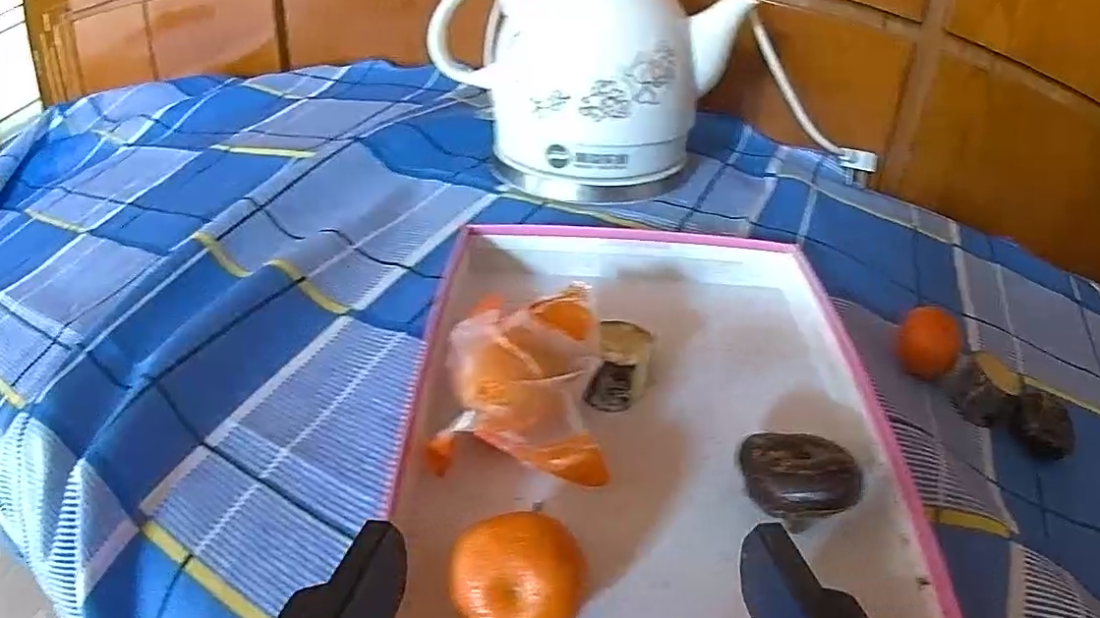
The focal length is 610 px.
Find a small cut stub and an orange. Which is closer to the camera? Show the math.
Small cut stub: pixel (626, 362), depth ≈ 24.9 cm
Orange: pixel (517, 588), depth ≈ 16.4 cm
Depths: 16.4 < 24.9
Closer to the camera: orange
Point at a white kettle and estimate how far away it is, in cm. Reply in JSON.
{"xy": [600, 77], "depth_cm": 35.3}
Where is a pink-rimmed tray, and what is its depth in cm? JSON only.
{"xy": [674, 602], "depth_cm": 19.5}
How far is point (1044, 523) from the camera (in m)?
0.23
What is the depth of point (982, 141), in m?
0.43
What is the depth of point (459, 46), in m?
0.60
